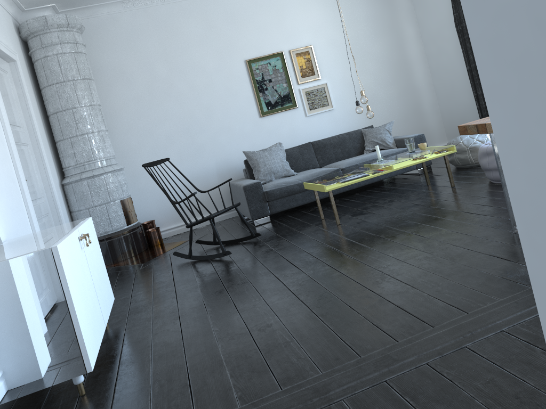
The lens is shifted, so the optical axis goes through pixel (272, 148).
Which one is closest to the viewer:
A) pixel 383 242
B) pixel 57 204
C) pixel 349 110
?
pixel 383 242

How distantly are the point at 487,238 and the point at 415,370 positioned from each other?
4.76ft

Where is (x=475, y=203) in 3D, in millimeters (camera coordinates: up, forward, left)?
(-445, 3783, -1635)

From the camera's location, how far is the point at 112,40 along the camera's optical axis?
6047mm

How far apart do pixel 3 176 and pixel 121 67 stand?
2.86 metres

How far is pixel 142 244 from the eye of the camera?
558cm

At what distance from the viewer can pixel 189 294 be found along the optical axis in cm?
340

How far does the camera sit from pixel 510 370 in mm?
1579

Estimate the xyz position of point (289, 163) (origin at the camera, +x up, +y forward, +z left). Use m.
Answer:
(-0.19, 6.12, -0.22)

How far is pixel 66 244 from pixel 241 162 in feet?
13.4

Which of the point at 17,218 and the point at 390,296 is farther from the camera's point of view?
the point at 17,218

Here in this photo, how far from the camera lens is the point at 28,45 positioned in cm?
540

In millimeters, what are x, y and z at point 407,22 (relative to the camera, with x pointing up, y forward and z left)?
(1903, 7084, -2023)

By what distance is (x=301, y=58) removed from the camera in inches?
262

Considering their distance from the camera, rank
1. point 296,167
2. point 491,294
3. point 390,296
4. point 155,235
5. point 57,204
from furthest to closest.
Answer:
point 296,167 → point 155,235 → point 57,204 → point 390,296 → point 491,294

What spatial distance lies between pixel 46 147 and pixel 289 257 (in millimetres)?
3175

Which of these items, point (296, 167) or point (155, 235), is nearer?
point (155, 235)

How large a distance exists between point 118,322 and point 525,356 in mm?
2519

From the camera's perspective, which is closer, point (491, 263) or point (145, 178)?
point (491, 263)

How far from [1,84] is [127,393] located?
10.9 feet

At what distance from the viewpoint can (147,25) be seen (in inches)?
242

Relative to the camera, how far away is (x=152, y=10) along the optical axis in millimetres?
6181

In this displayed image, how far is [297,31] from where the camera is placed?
666 centimetres
